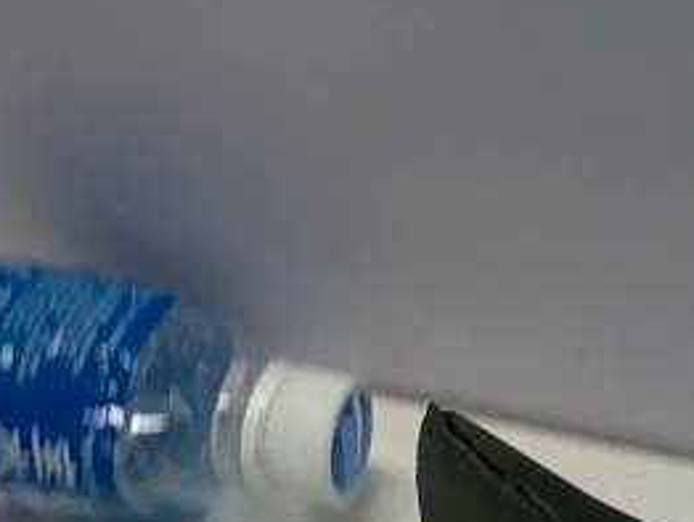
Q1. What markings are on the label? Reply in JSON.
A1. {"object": "label", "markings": "light streaks and white lettering on blue"}

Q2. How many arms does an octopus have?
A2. An octopus has eight arms.

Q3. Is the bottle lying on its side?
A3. Yes, it's on its side.

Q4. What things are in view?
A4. A plastic bottle, a dark gripper tip, a grey wall and a white surface.

Q5. How far is the spot at pixel column 631, row 279 away from the blue label near column 51, row 393? Answer in centimetres.
A5. about 12.8 cm

